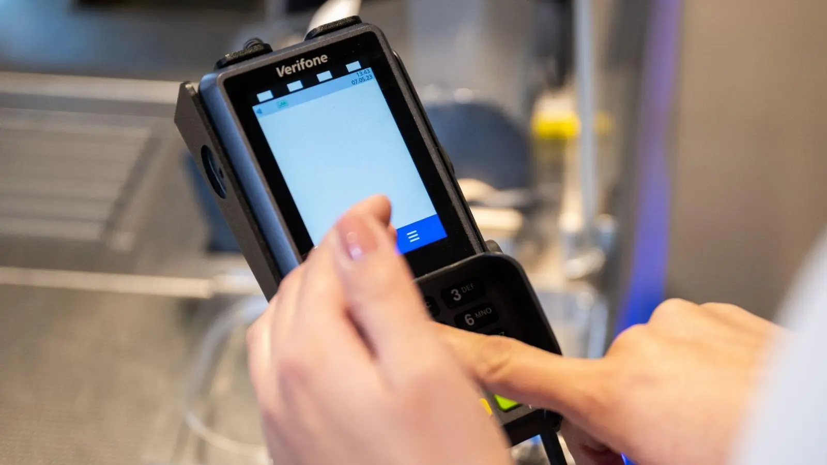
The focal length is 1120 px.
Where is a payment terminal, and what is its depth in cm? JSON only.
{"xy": [344, 159], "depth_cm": 45.3}
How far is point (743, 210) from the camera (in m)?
0.527
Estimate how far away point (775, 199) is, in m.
0.525
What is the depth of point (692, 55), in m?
0.564
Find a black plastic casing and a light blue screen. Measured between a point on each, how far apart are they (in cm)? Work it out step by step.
Black plastic casing: at (284, 253), depth ≈ 42.2 cm
Light blue screen: at (347, 157), depth ≈ 45.4 cm
Offset across the image ≈ 4.4 cm
Depth offset = 45.4 − 42.2 = 3.2 cm
Distance = √(offset across the image² + depth offset²) = √(4.4² + 3.2²) = 5.4 cm
